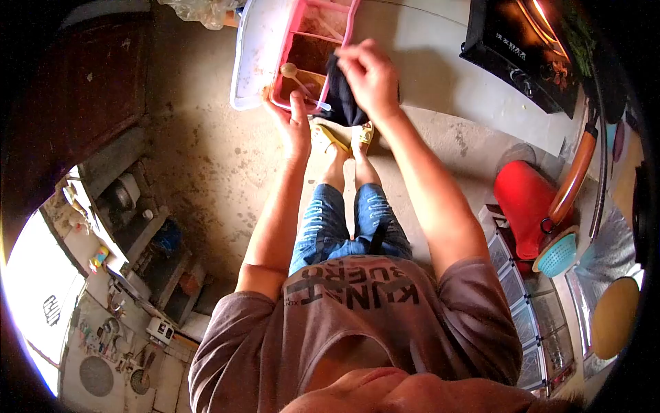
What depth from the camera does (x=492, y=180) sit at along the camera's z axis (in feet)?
3.722

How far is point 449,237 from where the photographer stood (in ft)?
0.840

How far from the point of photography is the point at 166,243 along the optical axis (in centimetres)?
152.6

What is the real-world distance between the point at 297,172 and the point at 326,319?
22.2 centimetres

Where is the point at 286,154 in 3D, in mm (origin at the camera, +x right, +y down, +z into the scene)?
(-62, -97, 324)

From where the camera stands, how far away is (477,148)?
39.55 inches

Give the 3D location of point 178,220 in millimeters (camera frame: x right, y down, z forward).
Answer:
(-1301, 48, 1551)

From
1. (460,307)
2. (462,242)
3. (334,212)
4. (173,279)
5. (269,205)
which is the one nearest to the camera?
(460,307)

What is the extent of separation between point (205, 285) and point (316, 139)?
6.465ft

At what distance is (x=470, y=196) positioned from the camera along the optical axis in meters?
1.259

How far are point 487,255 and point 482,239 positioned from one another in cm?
2.5

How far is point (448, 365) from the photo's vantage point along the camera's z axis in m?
0.141

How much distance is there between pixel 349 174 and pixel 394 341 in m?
1.167

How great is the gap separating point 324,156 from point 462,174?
2.971ft

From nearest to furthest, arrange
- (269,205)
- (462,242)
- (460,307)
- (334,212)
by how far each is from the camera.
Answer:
(460,307), (462,242), (269,205), (334,212)

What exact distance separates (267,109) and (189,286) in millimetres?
2237

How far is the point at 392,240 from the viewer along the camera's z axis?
0.578 meters

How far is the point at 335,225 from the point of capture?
672 millimetres

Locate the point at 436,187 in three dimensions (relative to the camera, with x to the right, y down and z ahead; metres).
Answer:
(0.155, -0.039, 0.264)

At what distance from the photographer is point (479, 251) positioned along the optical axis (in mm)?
229

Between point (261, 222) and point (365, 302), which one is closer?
point (365, 302)

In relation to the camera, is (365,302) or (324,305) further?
(365,302)

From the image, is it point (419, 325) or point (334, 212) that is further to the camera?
point (334, 212)
